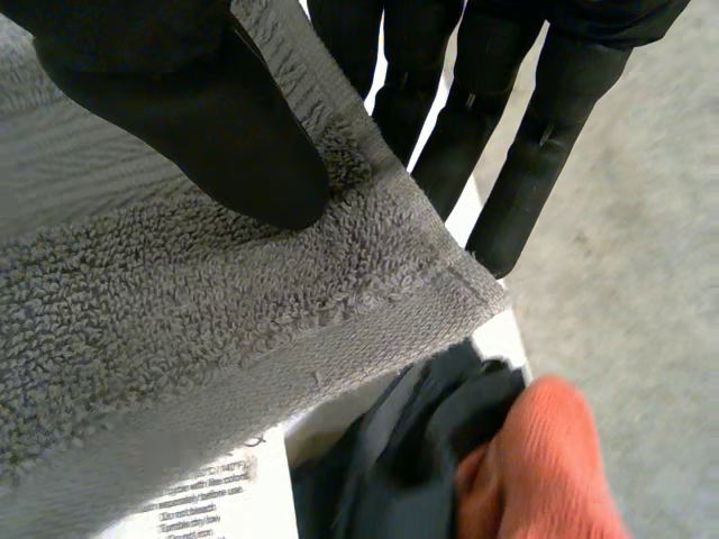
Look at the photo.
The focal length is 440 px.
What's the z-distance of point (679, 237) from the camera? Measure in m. I'd say 0.488 m.
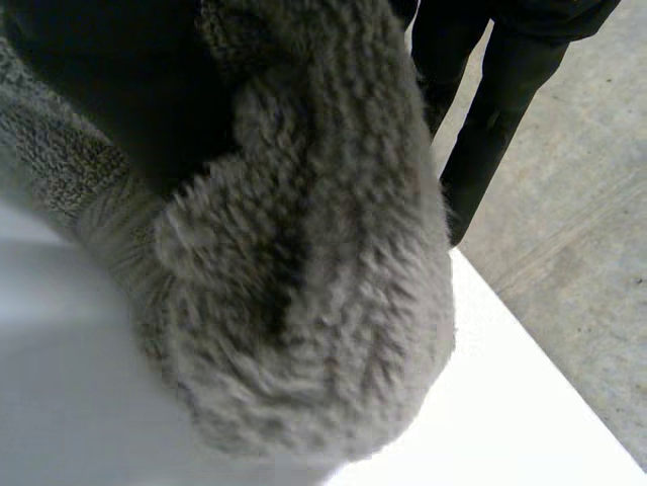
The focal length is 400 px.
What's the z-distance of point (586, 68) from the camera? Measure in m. I'd say 0.587 m.
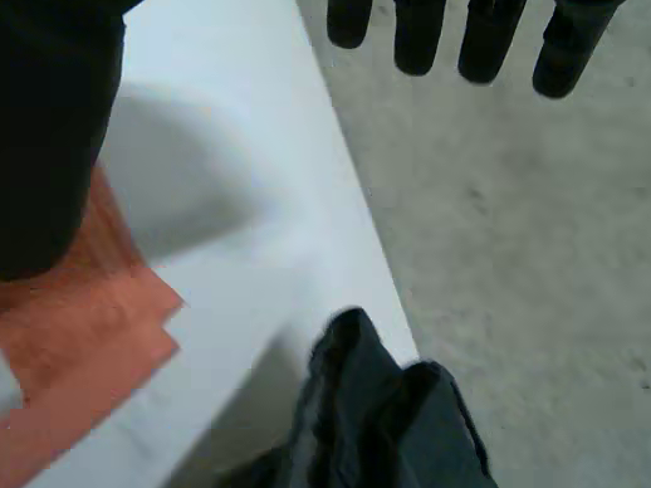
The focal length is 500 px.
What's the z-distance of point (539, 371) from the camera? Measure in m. I'd say 0.513 m.
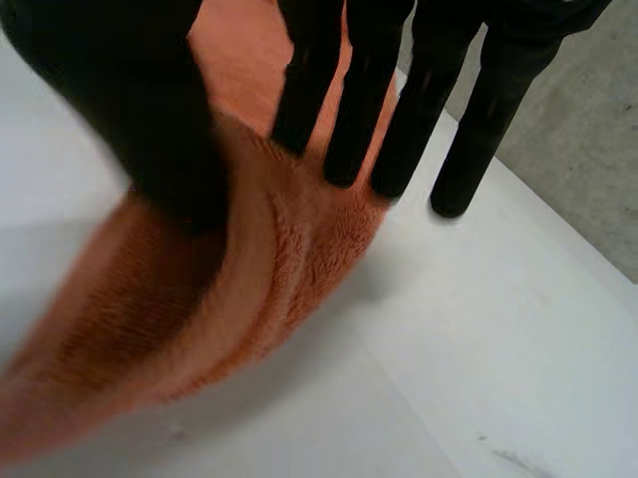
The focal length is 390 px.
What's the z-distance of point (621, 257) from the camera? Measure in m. I'd say 0.534 m.
